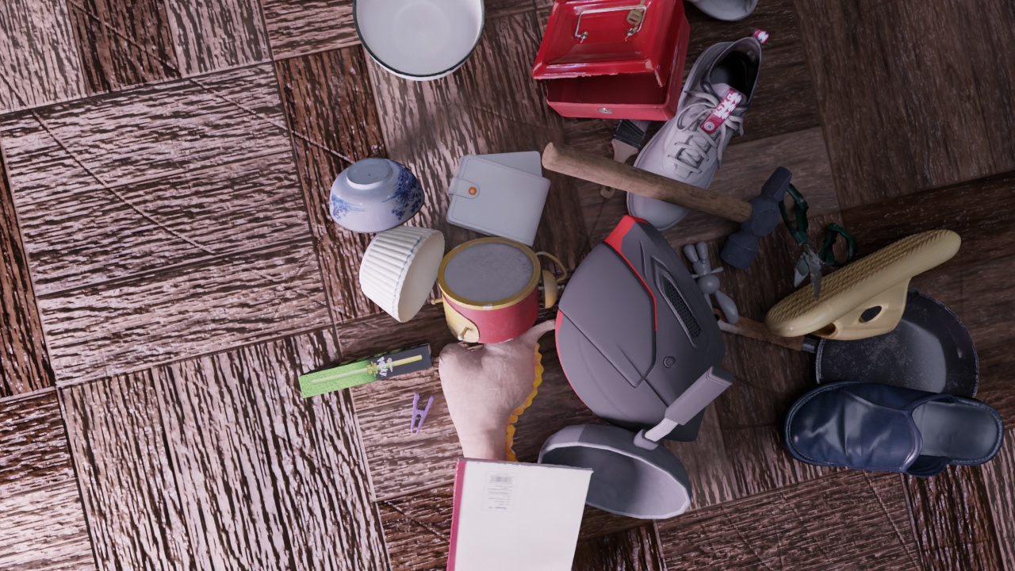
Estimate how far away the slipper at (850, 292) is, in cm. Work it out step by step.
Opposite edges: (771, 332), (961, 241)
Real size across the line of sight ≈ 25.1 cm
Apparent size = √((961 - 771)² + (332 - 241)²) = 211 px
Focal length ≈ 730 px
Distance = focal length × real size / apparent size = 730 × 25.1 / 211 = 86.8 cm
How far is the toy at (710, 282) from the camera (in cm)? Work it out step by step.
Opposite edges: (691, 244), (737, 322)
Real size across the line of sight ≈ 11.4 cm
Apparent size = √((737 - 691)² + (322 - 244)²) = 91 px
Distance = focal length × real size / apparent size = 730 × 11.4 / 91 = 91.5 cm
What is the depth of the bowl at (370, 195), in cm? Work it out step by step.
Opposite edges: (329, 196), (424, 196)
Real size across the line of sight ≈ 11.0 cm
Apparent size = 424 - 329 = 95 px
Distance = focal length × real size / apparent size = 730 × 11.0 / 95 = 84.5 cm
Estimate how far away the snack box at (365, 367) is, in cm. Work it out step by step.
Opposite edges: (299, 386), (431, 355)
Real size across the line of sight ≈ 15.9 cm
Apparent size = √((431 - 299)² + (386 - 355)²) = 136 px
Distance = focal length × real size / apparent size = 730 × 15.9 / 136 = 85.3 cm
